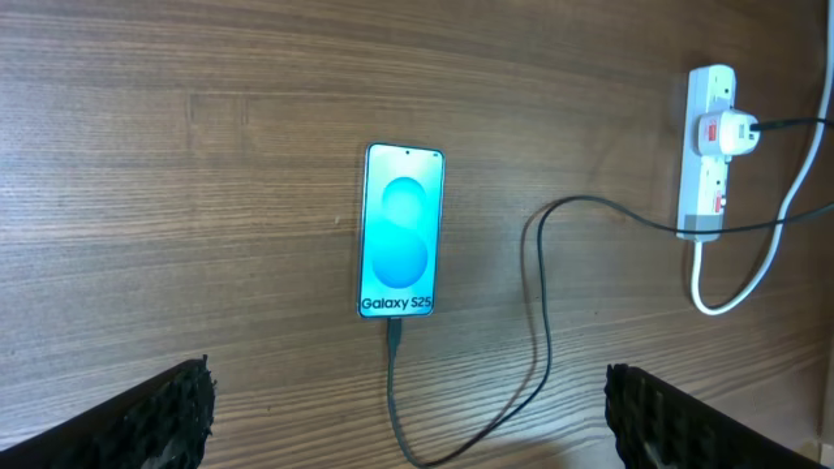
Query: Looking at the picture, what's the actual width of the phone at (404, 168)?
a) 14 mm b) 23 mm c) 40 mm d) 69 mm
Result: d
